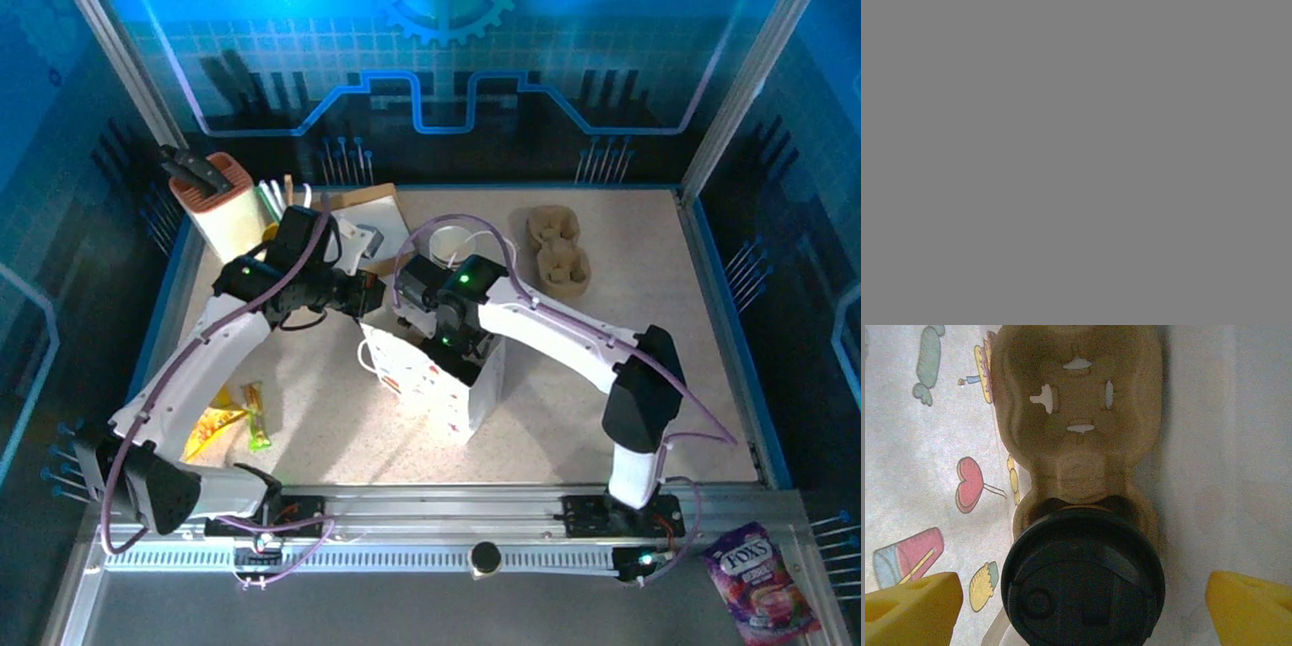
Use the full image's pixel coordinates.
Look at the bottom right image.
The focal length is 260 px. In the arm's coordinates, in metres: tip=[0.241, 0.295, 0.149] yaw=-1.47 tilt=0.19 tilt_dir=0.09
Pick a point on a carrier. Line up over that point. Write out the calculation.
Carrier: at (1078, 413)
Going straight down, the gripper lands at: (1082, 547)
Offset right in the picture ≈ -0.002 m
Offset up in the picture ≈ 0.061 m
Picture right, in the arm's axes = (cos(yaw), sin(yaw)) = (cos(-1.47), sin(-1.47)) = (0.101, -0.995)
Picture up, in the arm's axes = (-sin(yaw), cos(yaw)) = (0.995, 0.101)
Move = offset right · picture right + offset up · picture up = -0.002 · (0.101, -0.995) + 0.061 · (0.995, 0.101) = (0.060, 0.008) m
New position = tip + move = (0.241, 0.295) + (0.060, 0.008) = (0.301, 0.303) m
Distance to move = √(0.060² + 0.008²) = 0.061 m
Lined up before moving (within 0.02 m)? 0.061 ≥ 0.02, so no
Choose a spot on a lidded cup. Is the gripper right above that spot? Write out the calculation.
Lidded cup: at (1082, 576)
Going straight down, the gripper lands at: (1082, 547)
Offset right in the picture ≈ -0.001 m
Offset up in the picture ≈ -0.015 m
Picture right, in the arm's axes = (cos(yaw), sin(yaw)) = (cos(-1.47), sin(-1.47)) = (0.101, -0.995)
Picture up, in the arm's axes = (-sin(yaw), cos(yaw)) = (0.995, 0.101)
Move = offset right · picture right + offset up · picture up = -0.001 · (0.101, -0.995) + (-0.015) · (0.995, 0.101) = (-0.015, -0.001) m
New position = tip + move = (0.241, 0.295) + (-0.015, -0.001) = (0.226, 0.294) m
Distance to move = √((-0.015)² + (-0.001)²) = 0.015 m
Lined up (within 0.02 m)? 0.015 < 0.02, so yes
